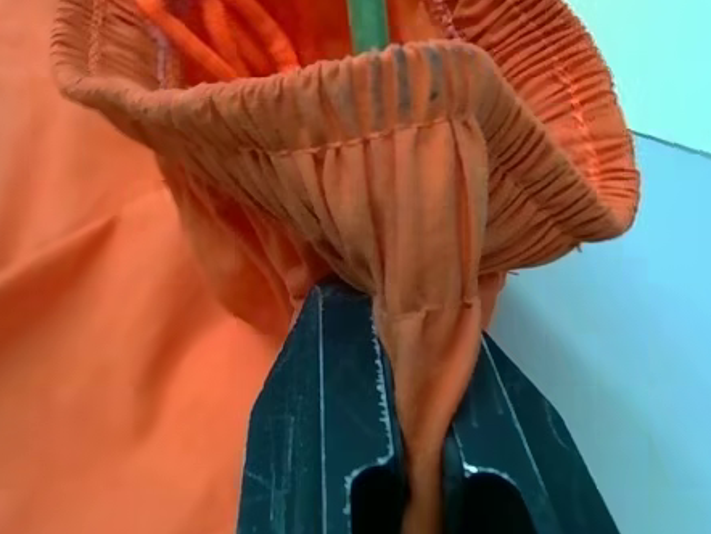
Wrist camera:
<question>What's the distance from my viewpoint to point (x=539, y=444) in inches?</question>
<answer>2.4 inches</answer>
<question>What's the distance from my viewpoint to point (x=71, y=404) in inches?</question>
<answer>6.5 inches</answer>
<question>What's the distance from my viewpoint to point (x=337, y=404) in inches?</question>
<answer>2.4 inches</answer>
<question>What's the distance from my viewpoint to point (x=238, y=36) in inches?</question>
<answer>4.1 inches</answer>
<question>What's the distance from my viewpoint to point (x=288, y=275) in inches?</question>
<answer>3.6 inches</answer>
